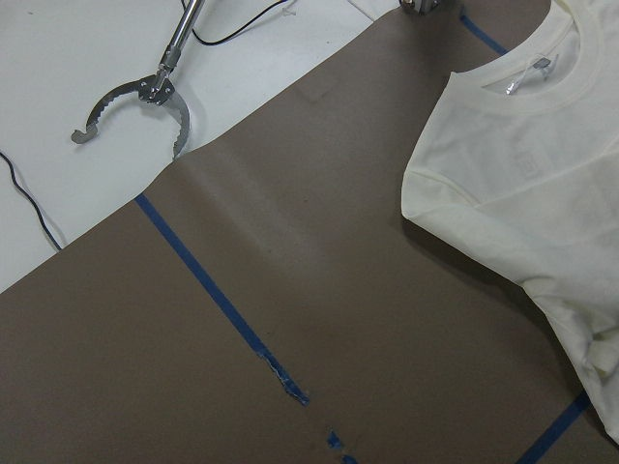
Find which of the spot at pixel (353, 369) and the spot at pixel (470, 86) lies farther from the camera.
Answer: The spot at pixel (470, 86).
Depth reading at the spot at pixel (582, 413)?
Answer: Approx. 35.8 cm.
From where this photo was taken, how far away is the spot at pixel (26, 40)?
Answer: Approx. 66.5 cm.
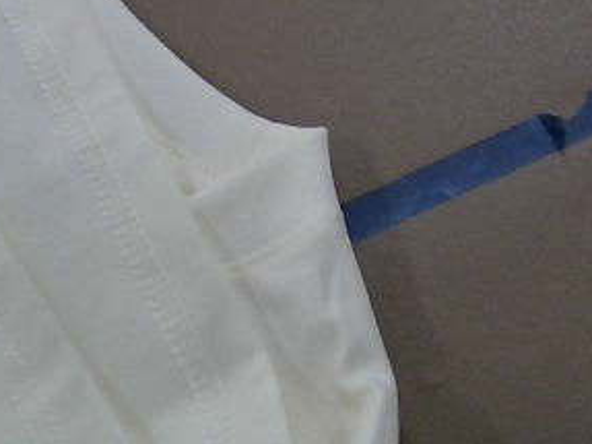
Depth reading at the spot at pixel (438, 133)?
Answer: Approx. 22.2 cm.
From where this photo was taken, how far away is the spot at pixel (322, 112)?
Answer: Approx. 23.1 cm.
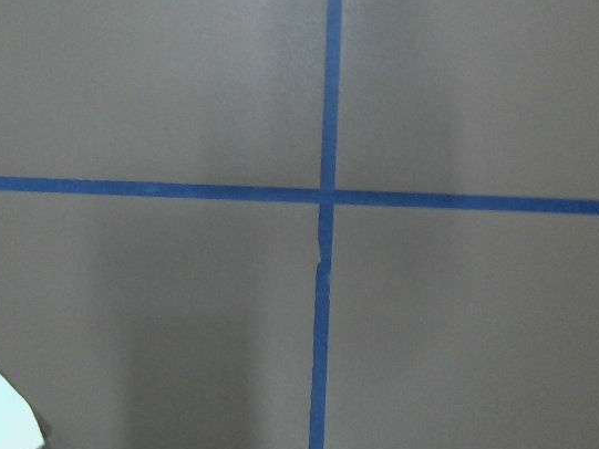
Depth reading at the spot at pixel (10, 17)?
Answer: Approx. 35.5 cm.
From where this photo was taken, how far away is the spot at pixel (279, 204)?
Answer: Approx. 34.6 cm.
